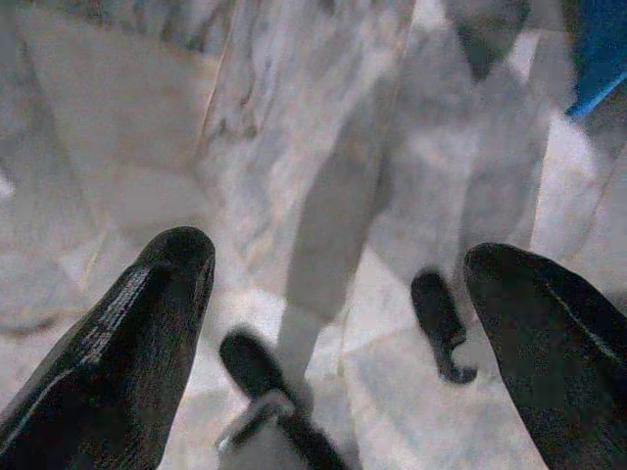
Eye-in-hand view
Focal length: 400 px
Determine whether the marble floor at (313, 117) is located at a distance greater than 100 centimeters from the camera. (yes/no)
No.
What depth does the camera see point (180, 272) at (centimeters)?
7.6 centimeters.
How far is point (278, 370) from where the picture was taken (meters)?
0.583 meters.
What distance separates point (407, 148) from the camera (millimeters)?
676 millimeters.
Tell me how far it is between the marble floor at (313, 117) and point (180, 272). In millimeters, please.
621 millimeters.
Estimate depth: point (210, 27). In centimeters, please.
65.0 centimeters.
